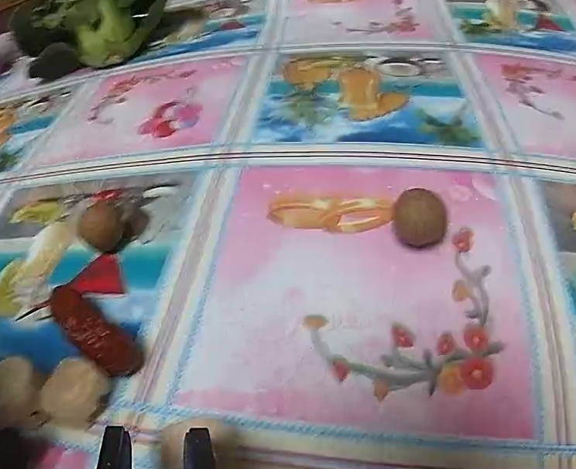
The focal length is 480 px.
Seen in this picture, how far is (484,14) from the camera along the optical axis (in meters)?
0.352

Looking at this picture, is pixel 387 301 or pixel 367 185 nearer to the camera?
pixel 387 301

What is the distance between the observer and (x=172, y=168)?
0.779ft

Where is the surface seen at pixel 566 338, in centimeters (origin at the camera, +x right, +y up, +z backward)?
(10.1, -3.0, -14.5)

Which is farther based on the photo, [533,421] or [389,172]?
[389,172]

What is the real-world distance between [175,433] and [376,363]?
6.8 centimetres

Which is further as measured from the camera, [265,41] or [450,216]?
[265,41]

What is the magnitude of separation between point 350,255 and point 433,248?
0.033 m

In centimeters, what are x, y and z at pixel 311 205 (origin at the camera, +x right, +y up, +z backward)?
(1.0, 1.2, -20.4)

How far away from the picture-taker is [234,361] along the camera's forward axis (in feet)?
0.502

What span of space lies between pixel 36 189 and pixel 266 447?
0.665ft

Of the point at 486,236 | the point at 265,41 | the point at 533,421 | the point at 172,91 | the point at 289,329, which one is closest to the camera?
the point at 533,421

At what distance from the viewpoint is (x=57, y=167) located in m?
0.261

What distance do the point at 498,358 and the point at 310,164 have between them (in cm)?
12.3

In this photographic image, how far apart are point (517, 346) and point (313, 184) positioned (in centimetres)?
11.2

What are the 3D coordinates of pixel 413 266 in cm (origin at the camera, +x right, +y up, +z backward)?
(4.8, -1.0, -17.5)

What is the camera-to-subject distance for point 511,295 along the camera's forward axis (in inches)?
6.33

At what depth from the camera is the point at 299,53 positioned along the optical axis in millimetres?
324

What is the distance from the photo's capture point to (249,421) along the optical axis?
0.450 feet

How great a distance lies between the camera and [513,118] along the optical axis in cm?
24.1

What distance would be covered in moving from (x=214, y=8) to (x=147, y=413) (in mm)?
395

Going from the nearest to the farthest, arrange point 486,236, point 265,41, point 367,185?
point 486,236
point 367,185
point 265,41

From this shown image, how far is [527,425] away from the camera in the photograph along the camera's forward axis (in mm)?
126
